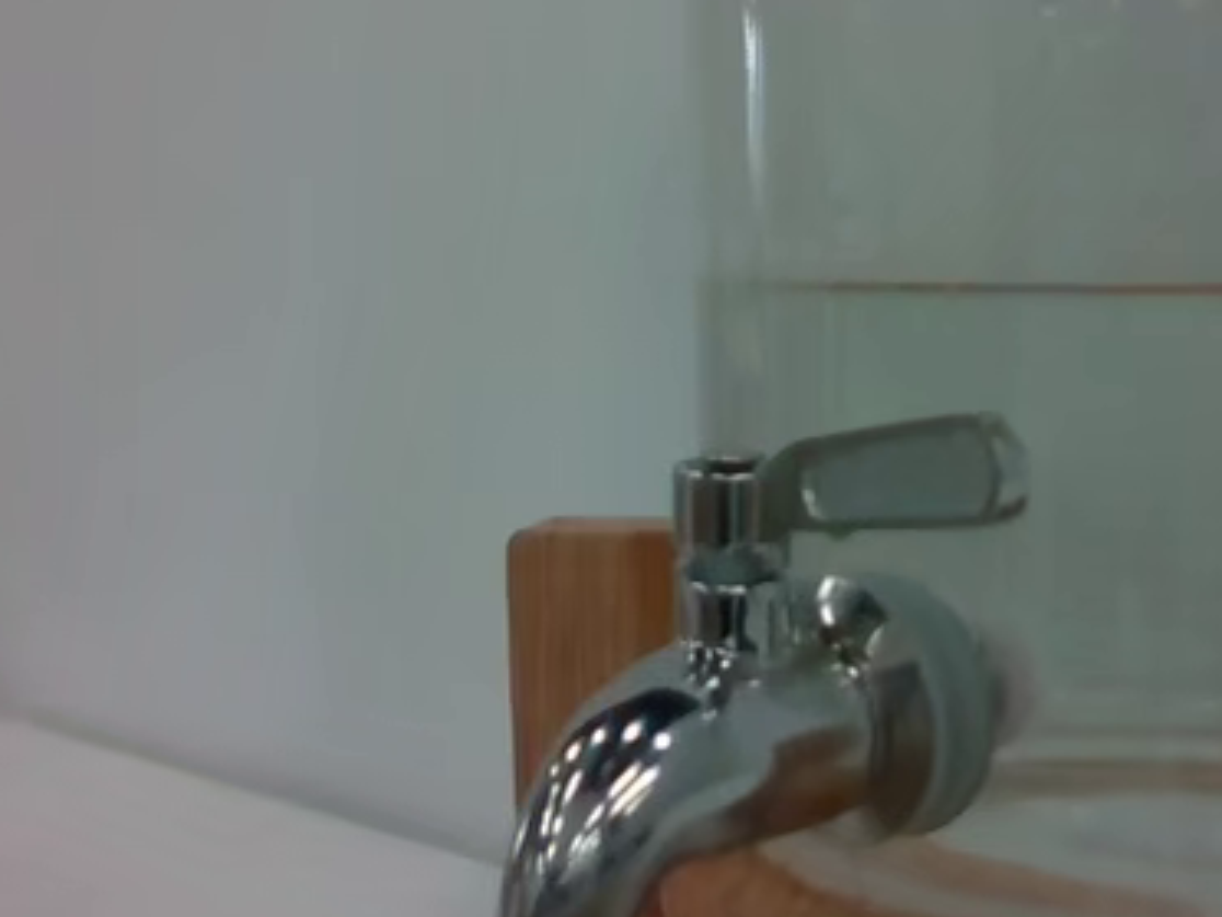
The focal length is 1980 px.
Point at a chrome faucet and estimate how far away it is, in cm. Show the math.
Location: (724, 754)
Opposite edges: (662, 647), (978, 795)
Size in the image = √((978 - 662)² + (795 - 647)²) = 349 px
True size ≈ 4.1 cm
Depth = focal length × true size / size in the image = 1980 × 4.1 / 349 = 23.3 cm
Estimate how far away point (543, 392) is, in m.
0.561
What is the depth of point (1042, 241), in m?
0.228
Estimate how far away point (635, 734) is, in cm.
21.8
